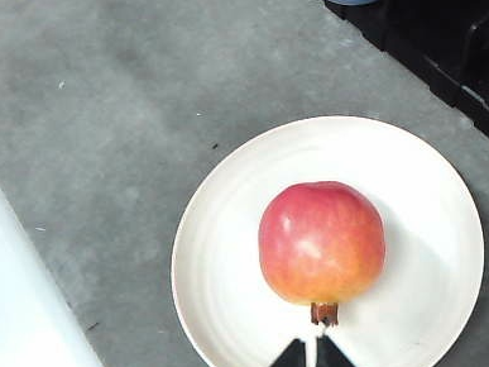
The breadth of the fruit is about 7.5 cm.
